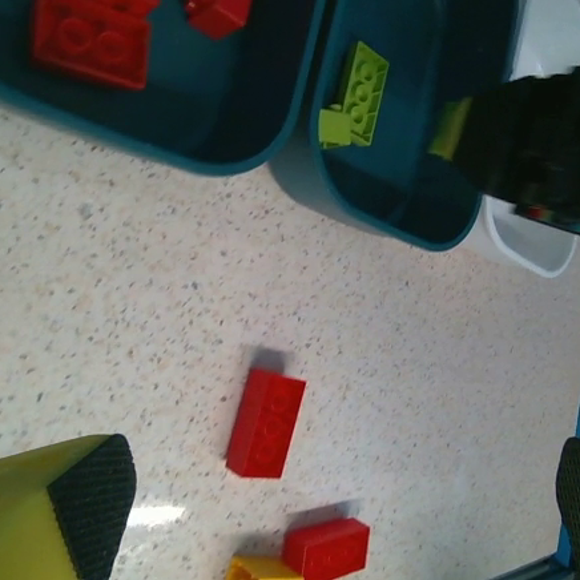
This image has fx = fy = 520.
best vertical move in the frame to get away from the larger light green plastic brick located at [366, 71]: down
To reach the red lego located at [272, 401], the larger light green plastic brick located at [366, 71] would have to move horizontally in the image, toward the left.
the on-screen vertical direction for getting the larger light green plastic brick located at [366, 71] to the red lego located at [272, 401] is down
